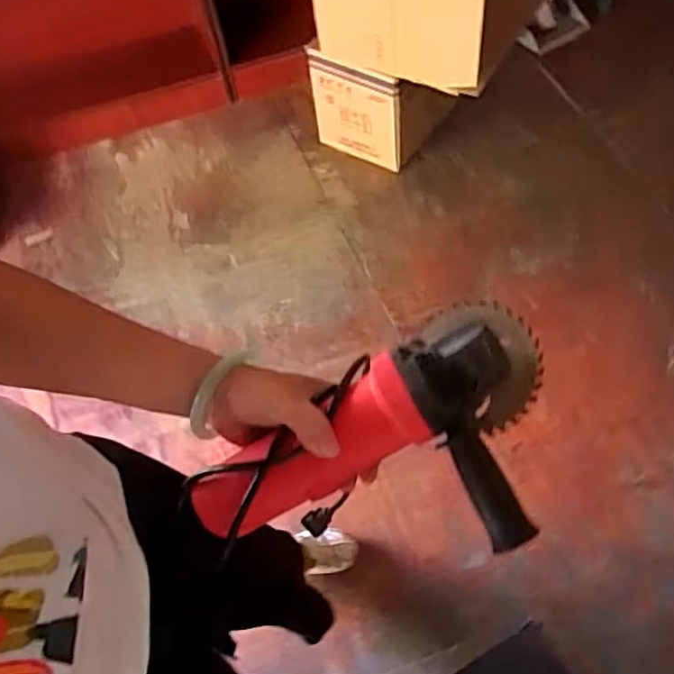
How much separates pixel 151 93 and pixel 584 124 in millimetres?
1374

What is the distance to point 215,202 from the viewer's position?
2.06 metres

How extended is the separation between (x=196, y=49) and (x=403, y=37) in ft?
2.57

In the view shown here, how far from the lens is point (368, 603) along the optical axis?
1.32m

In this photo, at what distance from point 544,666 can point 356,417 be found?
0.47 m

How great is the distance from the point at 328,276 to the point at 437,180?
514mm

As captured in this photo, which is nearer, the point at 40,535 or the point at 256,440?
the point at 40,535

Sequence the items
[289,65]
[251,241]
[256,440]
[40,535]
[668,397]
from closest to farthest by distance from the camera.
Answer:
[40,535]
[256,440]
[668,397]
[251,241]
[289,65]

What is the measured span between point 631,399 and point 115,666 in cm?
143.8

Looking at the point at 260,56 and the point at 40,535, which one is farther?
the point at 260,56

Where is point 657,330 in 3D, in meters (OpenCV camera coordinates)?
(0.858, -0.009, 1.646)

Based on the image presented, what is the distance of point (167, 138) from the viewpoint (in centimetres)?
227.7

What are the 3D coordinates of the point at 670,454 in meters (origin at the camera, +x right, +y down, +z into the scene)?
(0.807, 0.287, 1.435)

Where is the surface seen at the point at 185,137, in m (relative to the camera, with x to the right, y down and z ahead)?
(-0.480, -0.621, 2.275)

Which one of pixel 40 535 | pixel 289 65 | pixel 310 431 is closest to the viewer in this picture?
pixel 40 535

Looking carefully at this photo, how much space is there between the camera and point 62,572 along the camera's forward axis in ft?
0.93

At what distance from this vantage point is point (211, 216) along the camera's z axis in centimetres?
204.0

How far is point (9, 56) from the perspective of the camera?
7.039ft

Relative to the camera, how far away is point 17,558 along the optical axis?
0.27 meters

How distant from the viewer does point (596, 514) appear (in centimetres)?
133.9

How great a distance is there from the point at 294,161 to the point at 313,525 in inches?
66.02

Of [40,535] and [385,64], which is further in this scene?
[385,64]

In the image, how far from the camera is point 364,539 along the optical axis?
1.40 metres
